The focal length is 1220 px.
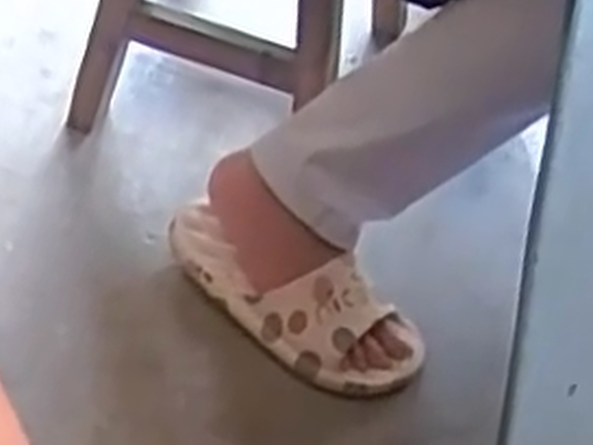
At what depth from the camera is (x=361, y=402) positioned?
1009mm

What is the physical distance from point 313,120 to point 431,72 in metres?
0.099

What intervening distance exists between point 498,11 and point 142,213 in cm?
36.8

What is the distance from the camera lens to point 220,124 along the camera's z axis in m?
1.192

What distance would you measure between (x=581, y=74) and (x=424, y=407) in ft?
1.762

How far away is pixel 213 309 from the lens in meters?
1.055

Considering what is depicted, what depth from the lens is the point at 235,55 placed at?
3.502 ft

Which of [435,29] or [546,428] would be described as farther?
[435,29]

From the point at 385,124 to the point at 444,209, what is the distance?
0.284 metres

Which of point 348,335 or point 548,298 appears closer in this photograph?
point 548,298

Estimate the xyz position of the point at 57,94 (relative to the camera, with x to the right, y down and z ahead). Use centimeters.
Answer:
(-24.1, -12.9, 123.3)

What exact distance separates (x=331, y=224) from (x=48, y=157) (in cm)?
34.2

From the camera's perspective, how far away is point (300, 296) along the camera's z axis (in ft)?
3.298

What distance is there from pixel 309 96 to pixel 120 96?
272 mm

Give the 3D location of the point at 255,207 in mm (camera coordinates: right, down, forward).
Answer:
(-35, -12, 1029)

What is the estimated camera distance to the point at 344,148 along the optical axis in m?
0.966

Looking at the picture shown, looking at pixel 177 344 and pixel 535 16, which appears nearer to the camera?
pixel 535 16

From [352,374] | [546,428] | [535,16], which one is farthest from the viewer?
[352,374]

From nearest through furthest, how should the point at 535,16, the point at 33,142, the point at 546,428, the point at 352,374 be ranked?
1. the point at 546,428
2. the point at 535,16
3. the point at 352,374
4. the point at 33,142

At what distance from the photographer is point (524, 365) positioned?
0.414 meters

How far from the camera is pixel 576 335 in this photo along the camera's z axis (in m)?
0.421

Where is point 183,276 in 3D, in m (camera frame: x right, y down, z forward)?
(-0.099, 0.047, 1.067)

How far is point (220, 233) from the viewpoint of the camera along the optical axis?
1.056m
